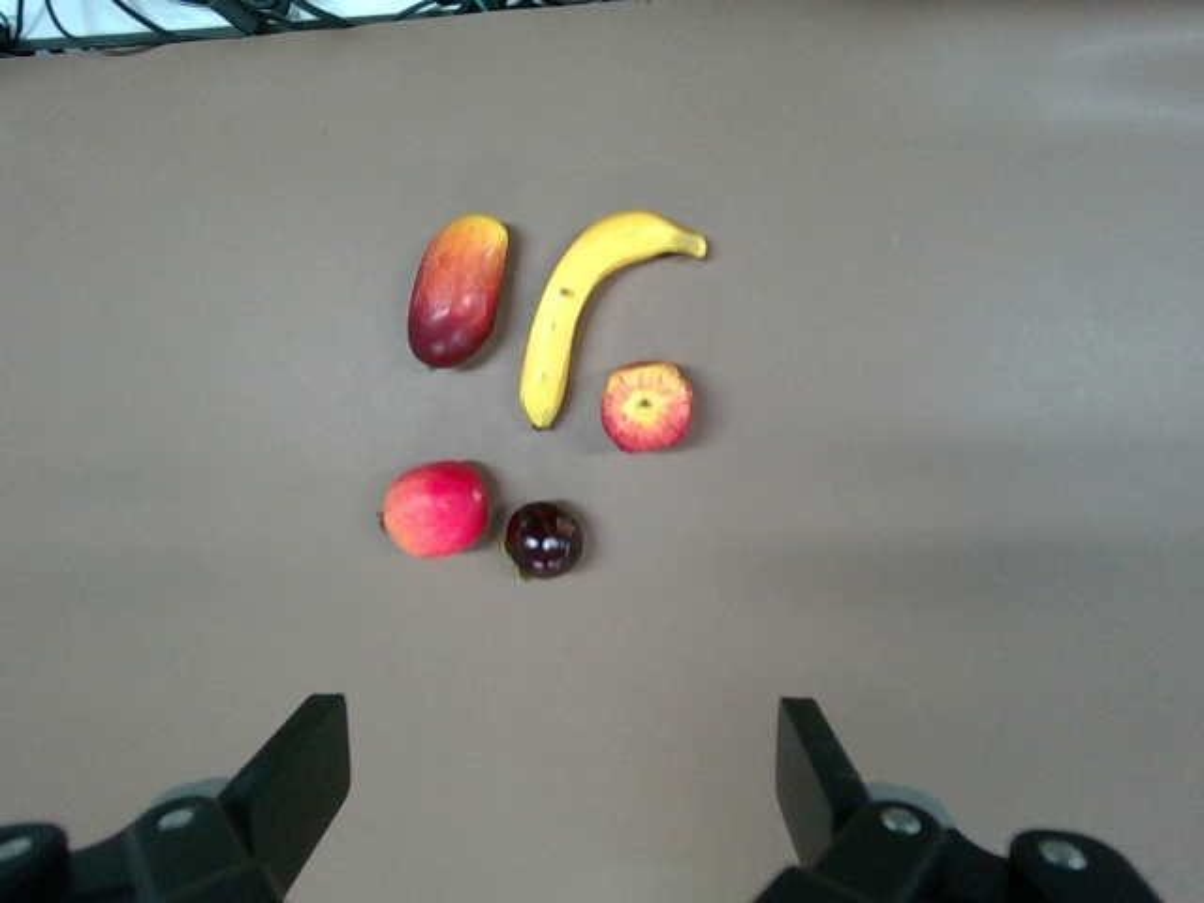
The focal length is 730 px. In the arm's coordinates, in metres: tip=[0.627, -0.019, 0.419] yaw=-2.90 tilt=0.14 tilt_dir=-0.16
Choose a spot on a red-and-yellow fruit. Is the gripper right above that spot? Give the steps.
Red-and-yellow fruit: at (458, 283)
Where the gripper would land: (665, 518)
Offset right in the image ≈ -0.146 m
Offset up in the image ≈ 0.182 m
Image right, in the arm's axes = (cos(yaw), sin(yaw)) = (cos(-2.90), sin(-2.90)) = (-0.971, -0.239)
Image up, in the arm's axes = (-sin(yaw), cos(yaw)) = (0.239, -0.971)
Move = offset right · image right + offset up · image up = -0.146 · (-0.971, -0.239) + 0.182 · (0.239, -0.971) = (0.185, -0.142) m
New position = tip + move = (0.627, -0.019) + (0.185, -0.142) = (0.812, -0.161) m
Distance to move = √(0.185² + (-0.142)²) = 0.233 m
Lined up (within 0.02 m)? 0.233 ≥ 0.02, so no
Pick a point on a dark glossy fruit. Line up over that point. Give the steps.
Dark glossy fruit: at (546, 540)
Where the gripper would land: (665, 518)
Offset right in the image ≈ -0.086 m
Offset up in the image ≈ -0.011 m
Image right, in the arm's axes = (cos(yaw), sin(yaw)) = (cos(-2.90), sin(-2.90)) = (-0.971, -0.239)
Image up, in the arm's axes = (-sin(yaw), cos(yaw)) = (0.239, -0.971)
Move = offset right · image right + offset up · image up = -0.086 · (-0.971, -0.239) + (-0.011) · (0.239, -0.971) = (0.081, 0.031) m
New position = tip + move = (0.627, -0.019) + (0.081, 0.031) = (0.708, 0.012) m
Distance to move = √(0.081² + 0.031²) = 0.087 m
Lined up already (within 0.02 m)? 0.087 ≥ 0.02, so no
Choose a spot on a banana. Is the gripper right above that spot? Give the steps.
Banana: at (629, 236)
Where the gripper would land: (665, 518)
Offset right in the image ≈ -0.020 m
Offset up in the image ≈ 0.214 m
Image right, in the arm's axes = (cos(yaw), sin(yaw)) = (cos(-2.90), sin(-2.90)) = (-0.971, -0.239)
Image up, in the arm's axes = (-sin(yaw), cos(yaw)) = (0.239, -0.971)
Move = offset right · image right + offset up · image up = -0.020 · (-0.971, -0.239) + 0.214 · (0.239, -0.971) = (0.071, -0.203) m
New position = tip + move = (0.627, -0.019) + (0.071, -0.203) = (0.698, -0.222) m
Distance to move = √(0.071² + (-0.203)²) = 0.215 m
Lined up (within 0.02 m)? 0.215 ≥ 0.02, so no
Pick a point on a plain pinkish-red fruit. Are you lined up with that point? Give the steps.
Plain pinkish-red fruit: at (437, 506)
Where the gripper would land: (665, 518)
Offset right in the image ≈ -0.166 m
Offset up in the image ≈ 0.016 m
Image right, in the arm's axes = (cos(yaw), sin(yaw)) = (cos(-2.90), sin(-2.90)) = (-0.971, -0.239)
Image up, in the arm's axes = (-sin(yaw), cos(yaw)) = (0.239, -0.971)
Move = offset right · image right + offset up · image up = -0.166 · (-0.971, -0.239) + 0.016 · (0.239, -0.971) = (0.165, 0.024) m
New position = tip + move = (0.627, -0.019) + (0.165, 0.024) = (0.792, 0.005) m
Distance to move = √(0.165² + 0.024²) = 0.167 m
Lined up (within 0.02 m)? 0.167 ≥ 0.02, so no
